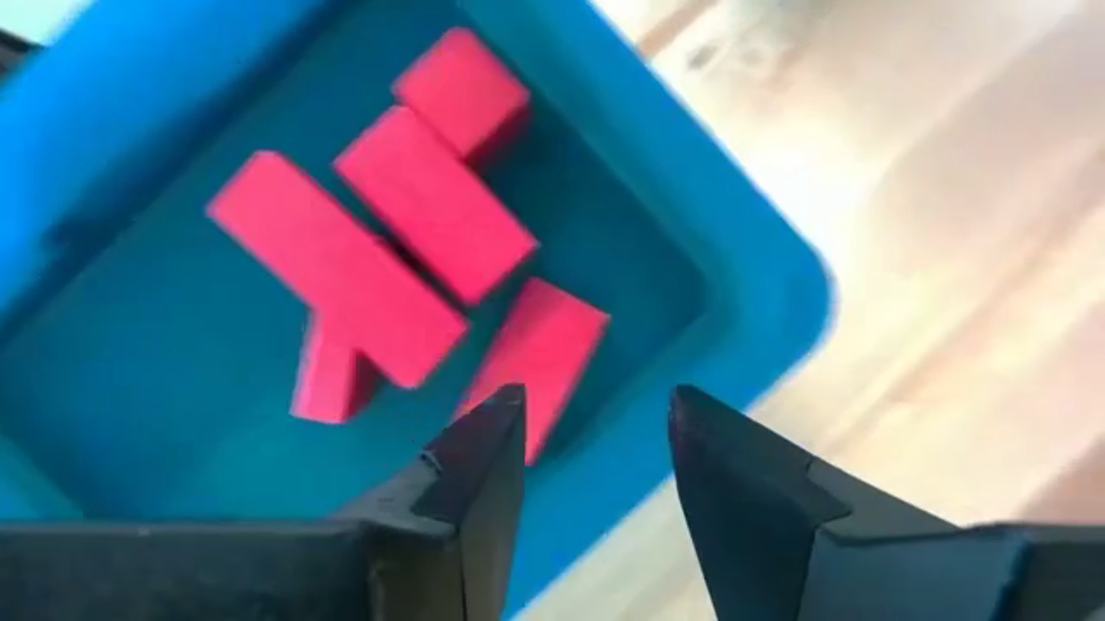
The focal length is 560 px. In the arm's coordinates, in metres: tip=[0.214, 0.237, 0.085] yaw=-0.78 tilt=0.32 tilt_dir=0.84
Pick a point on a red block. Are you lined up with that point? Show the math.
Red block: at (549, 335)
Where the gripper would land: (591, 366)
Offset right in the image: about -0.014 m
Offset up in the image: about 0.010 m
Image right, in the arm's axes = (cos(yaw), sin(yaw)) = (cos(-0.78), sin(-0.78)) = (0.711, -0.703)
Image up, in the arm's axes = (-sin(yaw), cos(yaw)) = (0.703, 0.711)
Move = offset right * image right + offset up * image up = -0.014 * (0.711, -0.703) + 0.010 * (0.703, 0.711) = (-0.003, 0.017) m
New position = tip + move = (0.214, 0.237) + (-0.003, 0.017) = (0.211, 0.254) m
Length of the move = sqrt((-0.003)^2 + 0.017^2) = 0.017 m
Lined up (within 0.02 m)? 0.017 < 0.02, so yes
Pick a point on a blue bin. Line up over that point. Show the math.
Blue bin: at (178, 85)
Where the gripper would land: (591, 366)
Offset right in the image: about -0.128 m
Offset up in the image: about 0.089 m
Image right, in the arm's axes = (cos(yaw), sin(yaw)) = (cos(-0.78), sin(-0.78)) = (0.711, -0.703)
Image up, in the arm's axes = (-sin(yaw), cos(yaw)) = (0.703, 0.711)
Move = offset right * image right + offset up * image up = -0.128 * (0.711, -0.703) + 0.089 * (0.703, 0.711) = (-0.028, 0.153) m
New position = tip + move = (0.214, 0.237) + (-0.028, 0.153) = (0.186, 0.390) m
Length of the move = sqrt((-0.028)^2 + 0.153^2) = 0.156 m
Lined up already (within 0.02 m)? 0.156 >= 0.02, so no
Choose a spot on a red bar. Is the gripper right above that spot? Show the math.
Red bar: at (339, 378)
Where the gripper would land: (591, 366)
Offset right in the image: about -0.078 m
Offset up in the image: about -0.002 m
Image right, in the arm's axes = (cos(yaw), sin(yaw)) = (cos(-0.78), sin(-0.78)) = (0.711, -0.703)
Image up, in the arm's axes = (-sin(yaw), cos(yaw)) = (0.703, 0.711)
Move = offset right * image right + offset up * image up = -0.078 * (0.711, -0.703) + (-0.002) * (0.703, 0.711) = (-0.057, 0.053) m
New position = tip + move = (0.214, 0.237) + (-0.057, 0.053) = (0.157, 0.290) m
Length of the move = sqrt((-0.057)^2 + 0.053^2) = 0.078 m
Lined up (within 0.02 m)? 0.078 >= 0.02, so no
